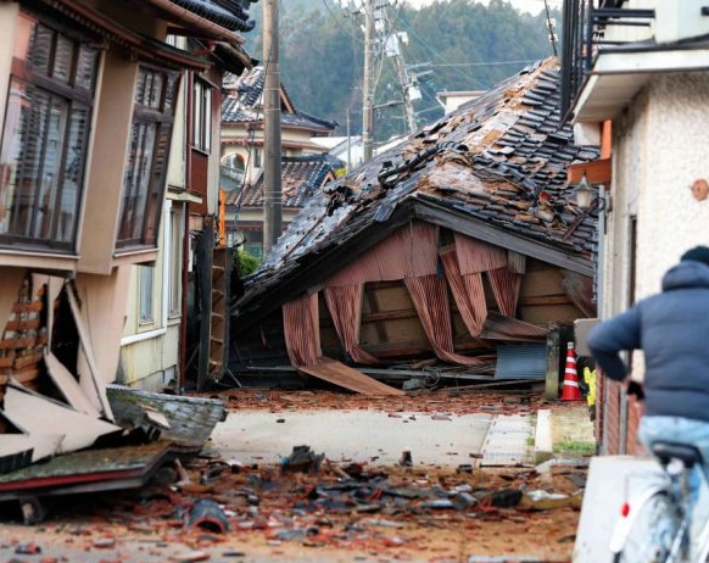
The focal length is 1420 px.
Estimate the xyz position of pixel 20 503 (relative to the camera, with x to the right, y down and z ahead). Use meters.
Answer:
(-2.46, 1.64, 10.51)

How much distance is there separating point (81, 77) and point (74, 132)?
1.52 ft

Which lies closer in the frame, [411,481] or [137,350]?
[411,481]

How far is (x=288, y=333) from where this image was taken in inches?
990

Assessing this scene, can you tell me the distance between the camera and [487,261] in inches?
951

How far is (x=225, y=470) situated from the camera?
13360 mm

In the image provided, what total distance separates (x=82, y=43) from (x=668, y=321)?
6490 mm

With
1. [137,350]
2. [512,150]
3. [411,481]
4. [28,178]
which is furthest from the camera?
[512,150]

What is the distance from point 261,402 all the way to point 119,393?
25.9ft

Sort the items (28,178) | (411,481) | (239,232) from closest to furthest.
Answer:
1. (28,178)
2. (411,481)
3. (239,232)

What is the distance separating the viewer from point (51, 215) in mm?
11688

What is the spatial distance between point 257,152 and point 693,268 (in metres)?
52.3

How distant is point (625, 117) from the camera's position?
12097mm

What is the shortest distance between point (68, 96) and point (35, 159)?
0.75 metres

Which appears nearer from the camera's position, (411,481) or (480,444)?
(411,481)

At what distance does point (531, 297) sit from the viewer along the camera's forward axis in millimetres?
24304

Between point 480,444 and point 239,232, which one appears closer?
point 480,444

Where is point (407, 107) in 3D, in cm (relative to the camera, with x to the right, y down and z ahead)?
(227, -744, 6099)

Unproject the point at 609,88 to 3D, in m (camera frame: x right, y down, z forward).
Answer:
(1.90, -1.43, 10.57)

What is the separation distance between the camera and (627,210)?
11.6 meters

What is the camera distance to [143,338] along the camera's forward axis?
21.8 m

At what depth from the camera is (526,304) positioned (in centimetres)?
2432

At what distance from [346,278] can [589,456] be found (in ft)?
34.0
